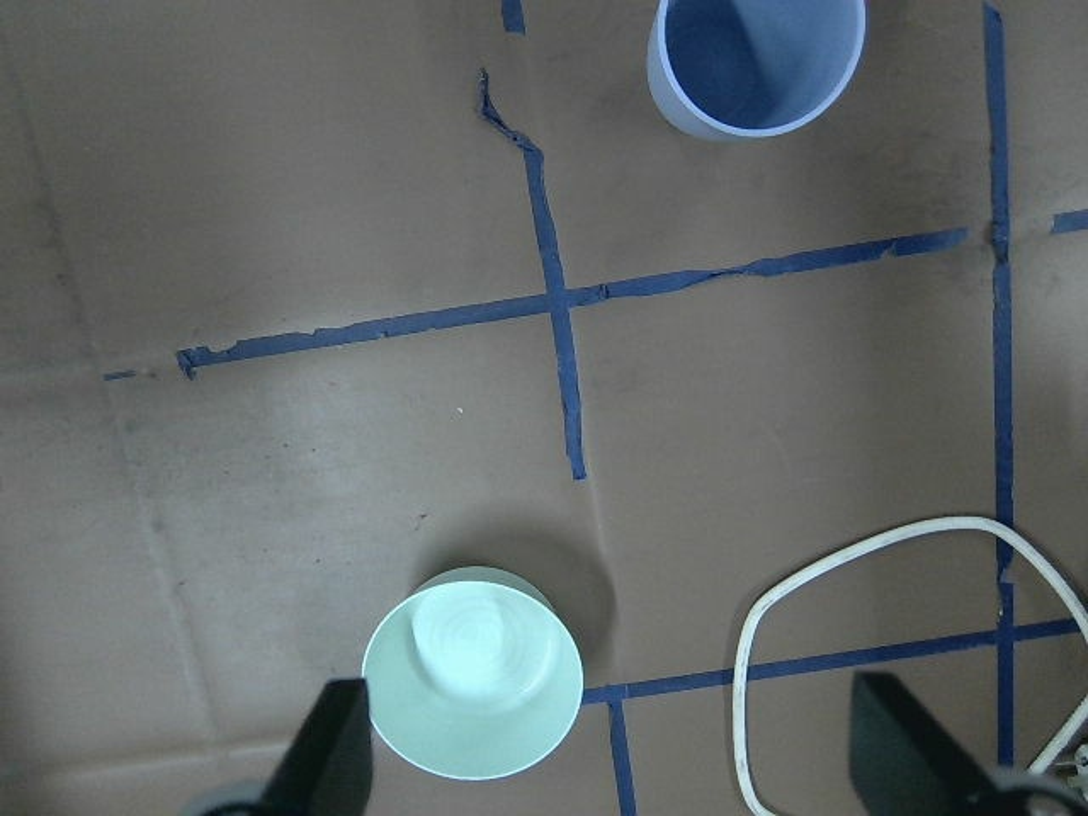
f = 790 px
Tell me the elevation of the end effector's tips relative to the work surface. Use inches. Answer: 10.9
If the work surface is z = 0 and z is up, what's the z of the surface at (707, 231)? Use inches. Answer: 0.0
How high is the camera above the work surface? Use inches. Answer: 16.5
